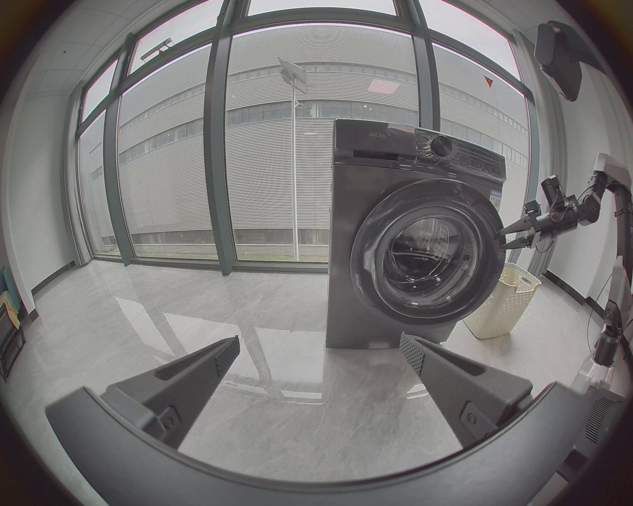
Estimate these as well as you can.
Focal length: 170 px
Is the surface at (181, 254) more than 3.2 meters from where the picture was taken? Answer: nope
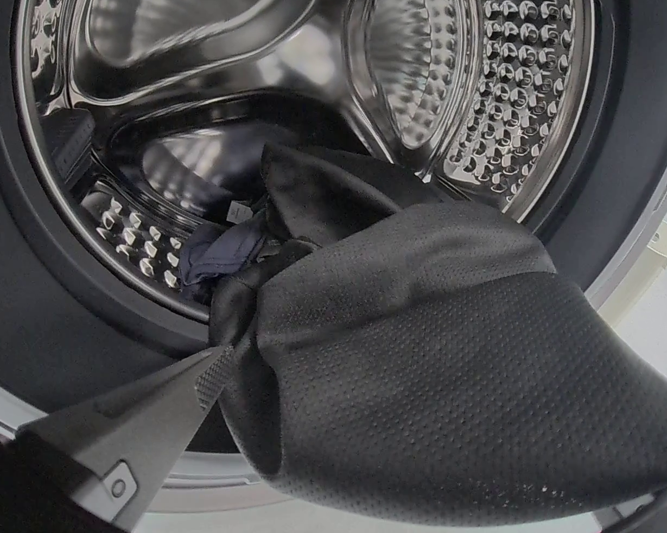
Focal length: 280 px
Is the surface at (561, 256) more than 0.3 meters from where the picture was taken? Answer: nope
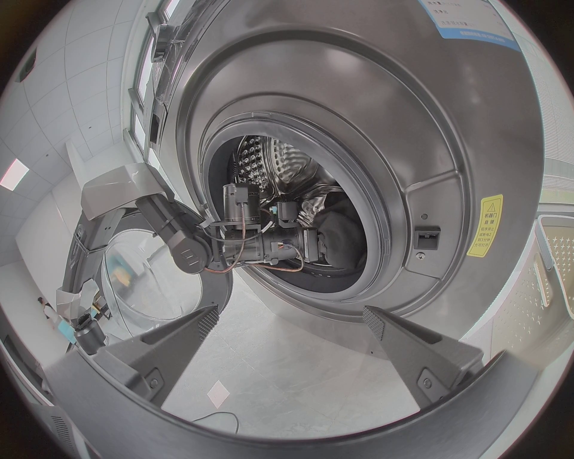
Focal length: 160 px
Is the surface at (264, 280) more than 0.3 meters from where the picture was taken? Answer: yep
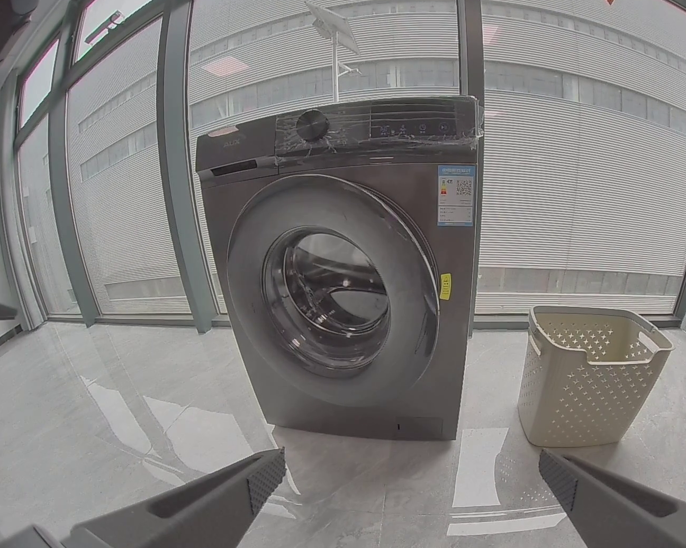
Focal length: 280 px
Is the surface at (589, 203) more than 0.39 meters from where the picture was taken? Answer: yep
